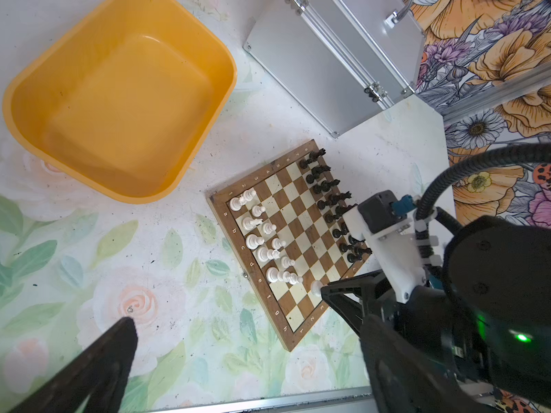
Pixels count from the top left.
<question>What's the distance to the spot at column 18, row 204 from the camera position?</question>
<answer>21 cm</answer>
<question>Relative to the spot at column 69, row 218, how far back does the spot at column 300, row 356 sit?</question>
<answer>14 cm</answer>
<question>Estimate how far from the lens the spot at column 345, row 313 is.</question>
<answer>28 cm</answer>
